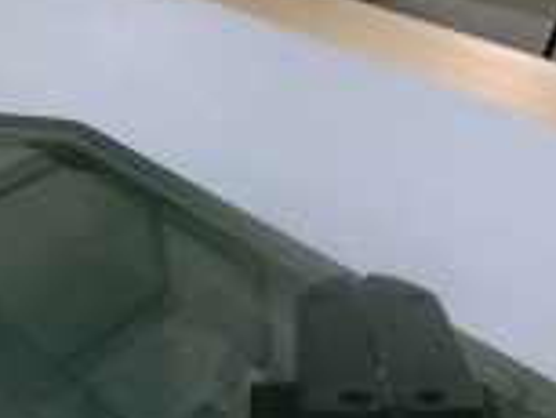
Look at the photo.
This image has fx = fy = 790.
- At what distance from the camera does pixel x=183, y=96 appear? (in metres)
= 0.393
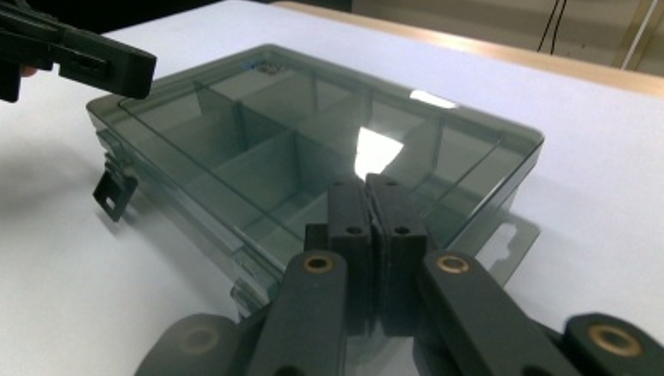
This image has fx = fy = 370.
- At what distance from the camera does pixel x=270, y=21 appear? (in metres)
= 0.470
